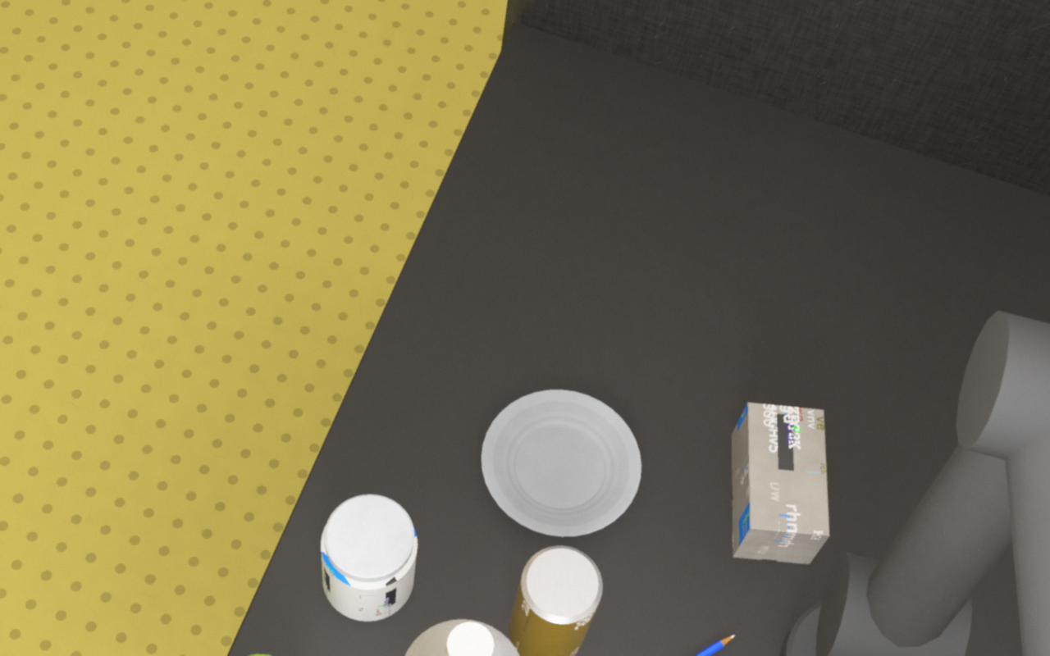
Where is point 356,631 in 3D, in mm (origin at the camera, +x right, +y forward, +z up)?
(-145, 1307, -262)

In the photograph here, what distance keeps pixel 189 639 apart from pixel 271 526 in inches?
7.10

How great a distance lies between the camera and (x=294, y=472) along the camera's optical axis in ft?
6.69

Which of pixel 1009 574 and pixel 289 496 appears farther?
pixel 289 496

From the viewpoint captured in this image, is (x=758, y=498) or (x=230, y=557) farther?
(x=230, y=557)

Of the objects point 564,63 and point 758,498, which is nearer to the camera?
point 758,498

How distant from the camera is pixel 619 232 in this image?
154.0 cm

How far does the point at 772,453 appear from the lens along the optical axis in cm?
135.4

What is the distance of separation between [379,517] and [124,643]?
0.79 metres

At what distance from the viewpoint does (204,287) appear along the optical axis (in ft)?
7.11

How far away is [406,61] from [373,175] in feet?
0.75

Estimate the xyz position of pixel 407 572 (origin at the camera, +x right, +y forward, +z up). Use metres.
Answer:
(-0.097, 1.252, -0.202)

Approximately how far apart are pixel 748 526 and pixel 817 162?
46.5 cm

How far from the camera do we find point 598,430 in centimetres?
141.5

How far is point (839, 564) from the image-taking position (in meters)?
1.23

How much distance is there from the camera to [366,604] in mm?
1270

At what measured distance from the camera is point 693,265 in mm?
1529
